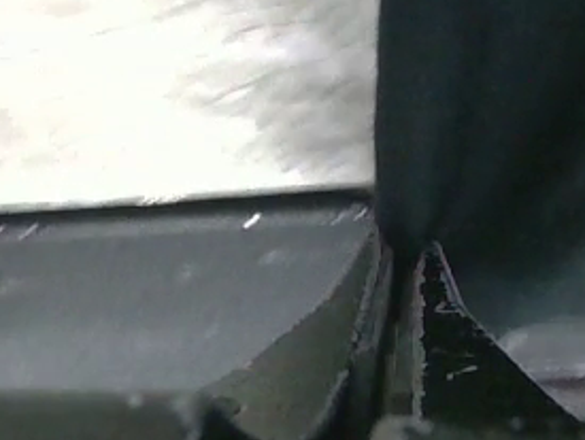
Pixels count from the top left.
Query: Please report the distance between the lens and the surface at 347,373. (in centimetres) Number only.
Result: 8.7
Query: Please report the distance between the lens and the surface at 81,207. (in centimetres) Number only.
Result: 15.9
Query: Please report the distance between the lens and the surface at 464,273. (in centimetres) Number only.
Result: 15.6
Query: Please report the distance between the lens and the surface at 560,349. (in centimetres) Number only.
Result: 18.6
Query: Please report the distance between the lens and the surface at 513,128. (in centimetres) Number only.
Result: 12.9
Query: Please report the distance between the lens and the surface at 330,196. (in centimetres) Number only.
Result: 15.3
